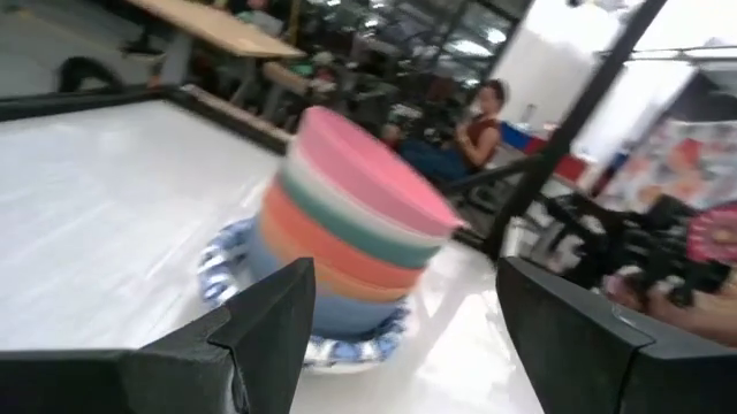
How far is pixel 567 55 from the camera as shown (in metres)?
3.953

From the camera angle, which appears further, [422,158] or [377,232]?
[422,158]

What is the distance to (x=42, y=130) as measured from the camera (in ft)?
1.388

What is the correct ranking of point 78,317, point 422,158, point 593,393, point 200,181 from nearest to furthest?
point 593,393 → point 78,317 → point 200,181 → point 422,158

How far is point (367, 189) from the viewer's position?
0.799 feet

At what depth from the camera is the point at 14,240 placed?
27.3cm

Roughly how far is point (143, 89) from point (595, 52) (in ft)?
14.881

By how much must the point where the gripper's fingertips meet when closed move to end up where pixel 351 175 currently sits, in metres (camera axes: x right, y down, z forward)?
(-0.023, -0.042, 0.133)

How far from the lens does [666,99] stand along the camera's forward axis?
4040mm

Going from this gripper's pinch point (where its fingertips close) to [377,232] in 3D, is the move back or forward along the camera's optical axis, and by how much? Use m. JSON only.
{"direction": "forward", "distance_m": 0.145}

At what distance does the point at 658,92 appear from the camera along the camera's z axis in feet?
13.288

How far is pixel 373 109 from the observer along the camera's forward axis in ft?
1.970

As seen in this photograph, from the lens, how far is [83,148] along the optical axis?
432 mm

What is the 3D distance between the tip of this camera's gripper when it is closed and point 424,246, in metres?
0.169

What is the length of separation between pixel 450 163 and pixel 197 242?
225.3 cm

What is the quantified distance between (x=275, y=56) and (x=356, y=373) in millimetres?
2584

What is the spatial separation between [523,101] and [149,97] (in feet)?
13.438

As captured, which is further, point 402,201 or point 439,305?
point 439,305

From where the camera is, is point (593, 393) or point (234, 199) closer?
point (593, 393)

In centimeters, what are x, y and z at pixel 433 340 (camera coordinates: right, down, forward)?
(7.4, 15.6, 44.3)

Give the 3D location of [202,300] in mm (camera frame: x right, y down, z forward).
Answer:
(-144, 77, 315)

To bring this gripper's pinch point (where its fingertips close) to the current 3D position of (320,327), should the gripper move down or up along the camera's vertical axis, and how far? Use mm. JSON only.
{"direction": "down", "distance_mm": 69}

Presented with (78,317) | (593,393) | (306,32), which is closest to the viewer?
(593,393)

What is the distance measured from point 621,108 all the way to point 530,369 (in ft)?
16.538

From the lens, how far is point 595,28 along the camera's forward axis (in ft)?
12.790

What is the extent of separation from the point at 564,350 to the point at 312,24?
14.402 feet

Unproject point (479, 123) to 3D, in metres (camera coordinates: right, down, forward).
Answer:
(0.821, -0.663, 2.829)
